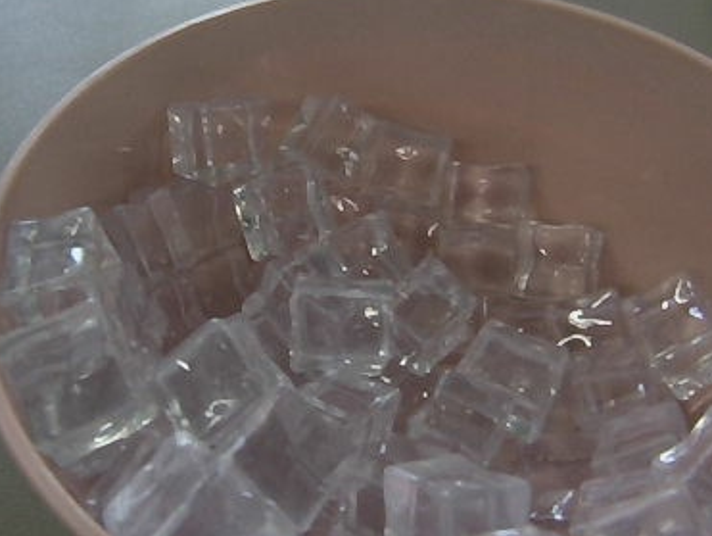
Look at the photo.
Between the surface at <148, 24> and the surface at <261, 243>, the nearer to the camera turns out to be the surface at <261, 243>.
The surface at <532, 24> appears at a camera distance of 260 millimeters.
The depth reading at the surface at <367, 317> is 234 millimeters.
